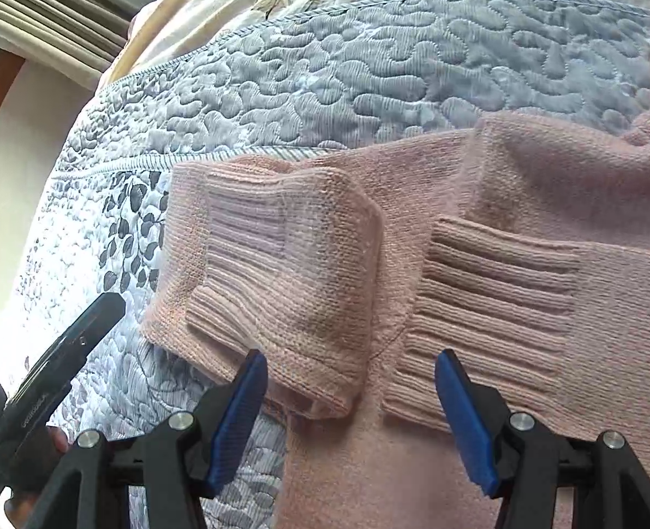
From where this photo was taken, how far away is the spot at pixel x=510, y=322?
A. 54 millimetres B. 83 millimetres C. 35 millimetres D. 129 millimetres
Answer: D
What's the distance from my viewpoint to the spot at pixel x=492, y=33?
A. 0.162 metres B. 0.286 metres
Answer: A
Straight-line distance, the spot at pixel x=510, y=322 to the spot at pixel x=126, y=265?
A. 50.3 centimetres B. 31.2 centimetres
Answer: B
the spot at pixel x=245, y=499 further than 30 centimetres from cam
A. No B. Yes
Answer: A
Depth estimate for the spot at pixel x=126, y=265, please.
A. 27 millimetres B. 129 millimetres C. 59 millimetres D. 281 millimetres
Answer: D
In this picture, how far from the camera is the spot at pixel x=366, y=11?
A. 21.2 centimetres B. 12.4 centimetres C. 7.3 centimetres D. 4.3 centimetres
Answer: A
